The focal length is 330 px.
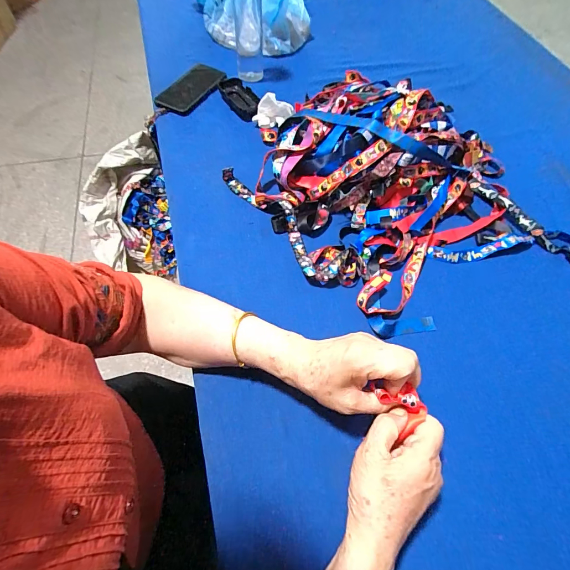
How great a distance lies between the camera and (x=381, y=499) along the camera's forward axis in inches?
11.28

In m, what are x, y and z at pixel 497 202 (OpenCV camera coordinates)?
(0.370, -0.144, 0.578)

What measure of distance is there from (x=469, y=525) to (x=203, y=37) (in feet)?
3.665

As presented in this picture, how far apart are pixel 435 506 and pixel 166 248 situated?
107.8cm

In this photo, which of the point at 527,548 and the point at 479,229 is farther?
the point at 479,229

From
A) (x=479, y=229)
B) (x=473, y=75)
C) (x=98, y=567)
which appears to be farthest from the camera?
(x=473, y=75)

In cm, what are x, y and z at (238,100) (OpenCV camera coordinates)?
(-9.9, -38.8, 70.1)

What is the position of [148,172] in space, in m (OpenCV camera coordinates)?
(-0.448, -0.368, 1.092)

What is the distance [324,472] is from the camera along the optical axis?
36.6 centimetres

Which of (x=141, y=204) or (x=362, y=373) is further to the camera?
(x=141, y=204)

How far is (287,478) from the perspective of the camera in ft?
1.203

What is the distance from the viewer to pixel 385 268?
0.506 m

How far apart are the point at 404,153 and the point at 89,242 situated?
109.0 cm

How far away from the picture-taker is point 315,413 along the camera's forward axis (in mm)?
392

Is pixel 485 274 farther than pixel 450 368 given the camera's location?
Yes

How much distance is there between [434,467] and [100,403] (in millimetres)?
300

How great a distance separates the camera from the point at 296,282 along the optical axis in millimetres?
487

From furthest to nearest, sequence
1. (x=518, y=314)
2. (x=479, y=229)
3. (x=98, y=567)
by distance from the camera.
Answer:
(x=479, y=229)
(x=518, y=314)
(x=98, y=567)

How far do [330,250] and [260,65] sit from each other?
0.550m

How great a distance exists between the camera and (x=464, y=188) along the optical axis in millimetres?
555

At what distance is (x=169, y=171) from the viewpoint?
24.42 inches

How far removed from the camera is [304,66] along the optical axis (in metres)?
0.819

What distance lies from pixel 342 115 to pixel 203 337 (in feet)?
1.356
